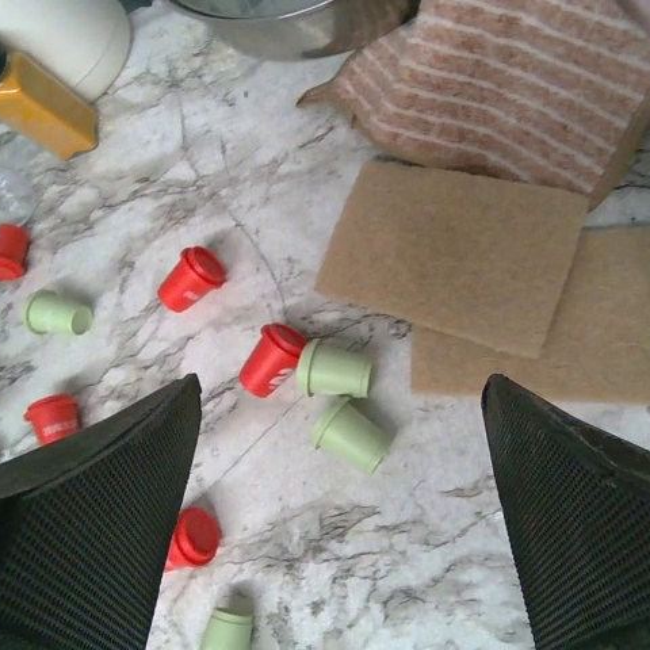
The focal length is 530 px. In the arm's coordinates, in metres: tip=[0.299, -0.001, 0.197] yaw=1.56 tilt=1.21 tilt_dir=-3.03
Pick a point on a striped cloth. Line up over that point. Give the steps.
Striped cloth: pixel (528, 91)
Where the gripper would land: (442, 449)
Error right in the picture ≈ 0.071 m
Error up in the picture ≈ 0.193 m
Picture right, in the arm's axes = (cos(yaw), sin(yaw)) = (cos(1.56), sin(1.56)) = (0.011, 1.000)
Picture up, in the arm's axes = (-sin(yaw), cos(yaw)) = (-1.000, 0.011)
Move = error right · picture right + error up · picture up = 0.071 · (0.011, 1.000) + 0.193 · (-1.000, 0.011) = (-0.192, 0.073) m
New position = tip + move = (0.299, -0.001) + (-0.192, 0.073) = (0.107, 0.072) m
Length of the move = √((-0.192)² + 0.073²) = 0.205 m
Lined up before the move (within 0.02 m)? 0.205 ≥ 0.02, so no
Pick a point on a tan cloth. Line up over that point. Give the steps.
Tan cloth: pixel (459, 253)
Where the gripper would land: (442, 449)
Error right in the picture ≈ 0.022 m
Error up in the picture ≈ 0.111 m
Picture right, in the arm's axes = (cos(yaw), sin(yaw)) = (cos(1.56), sin(1.56)) = (0.011, 1.000)
Picture up, in the arm's axes = (-sin(yaw), cos(yaw)) = (-1.000, 0.011)
Move = error right · picture right + error up · picture up = 0.022 · (0.011, 1.000) + 0.111 · (-1.000, 0.011) = (-0.111, 0.023) m
New position = tip + move = (0.299, -0.001) + (-0.111, 0.023) = (0.188, 0.022) m
Length of the move = √((-0.111)² + 0.023²) = 0.113 m
Lined up before the move (within 0.02 m)? 0.113 ≥ 0.02, so no
